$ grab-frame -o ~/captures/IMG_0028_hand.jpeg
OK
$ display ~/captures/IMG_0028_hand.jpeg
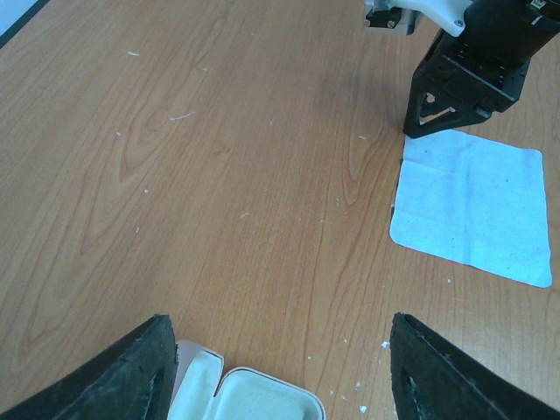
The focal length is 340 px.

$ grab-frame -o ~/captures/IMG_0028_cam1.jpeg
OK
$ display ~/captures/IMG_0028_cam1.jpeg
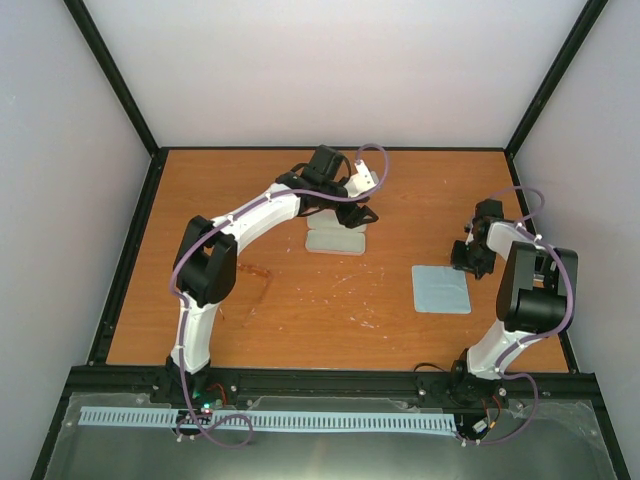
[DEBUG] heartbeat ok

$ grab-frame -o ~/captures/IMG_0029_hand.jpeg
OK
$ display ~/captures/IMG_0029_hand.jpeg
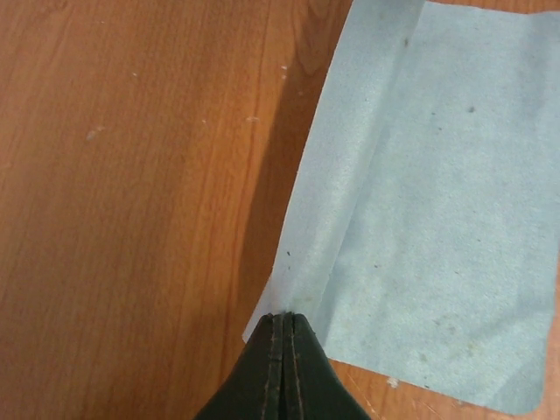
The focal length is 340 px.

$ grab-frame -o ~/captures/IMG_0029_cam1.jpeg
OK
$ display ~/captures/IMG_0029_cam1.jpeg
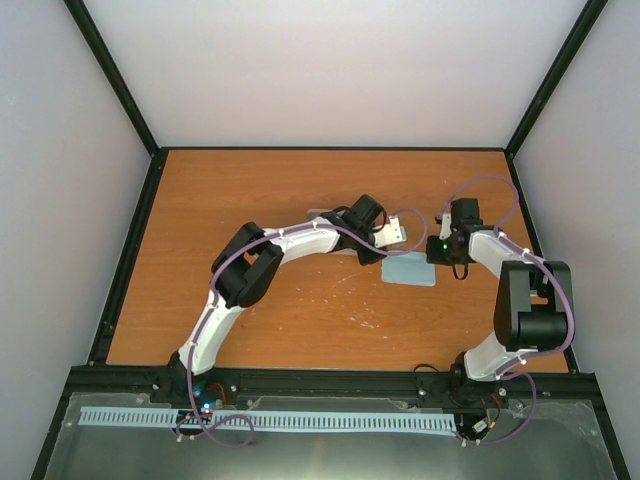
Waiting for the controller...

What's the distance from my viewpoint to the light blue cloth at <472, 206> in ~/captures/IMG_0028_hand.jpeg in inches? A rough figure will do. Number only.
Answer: 12
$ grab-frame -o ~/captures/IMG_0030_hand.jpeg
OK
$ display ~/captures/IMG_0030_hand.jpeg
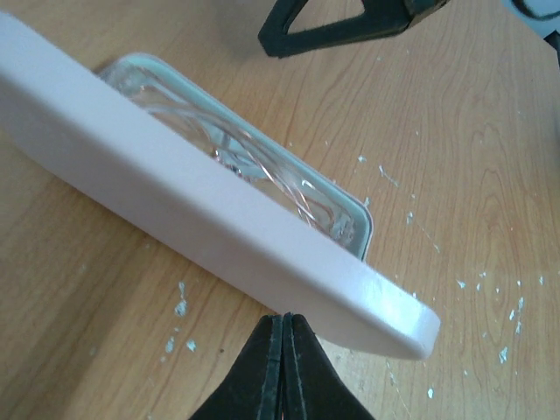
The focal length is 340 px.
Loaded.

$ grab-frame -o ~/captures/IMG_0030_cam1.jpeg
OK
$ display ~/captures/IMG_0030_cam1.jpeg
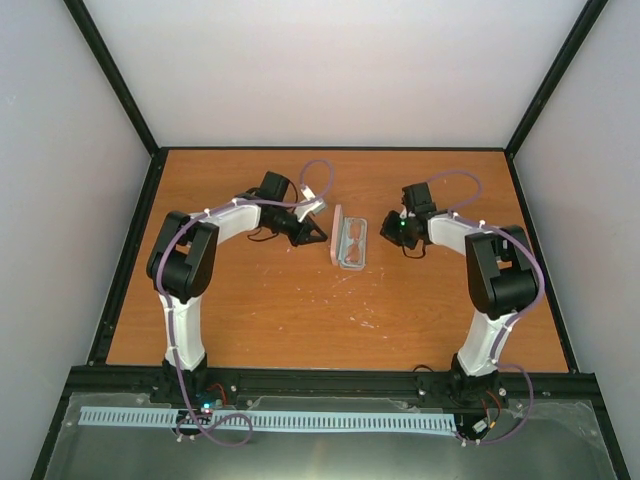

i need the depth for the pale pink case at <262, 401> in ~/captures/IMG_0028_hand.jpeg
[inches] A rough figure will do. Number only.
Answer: 9
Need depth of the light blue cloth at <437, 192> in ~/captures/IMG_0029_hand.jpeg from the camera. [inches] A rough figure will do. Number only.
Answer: 5
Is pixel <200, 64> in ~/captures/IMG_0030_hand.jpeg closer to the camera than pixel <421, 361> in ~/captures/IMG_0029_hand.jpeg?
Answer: Nope.
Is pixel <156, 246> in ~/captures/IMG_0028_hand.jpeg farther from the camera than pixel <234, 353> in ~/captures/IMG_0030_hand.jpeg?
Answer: Yep.
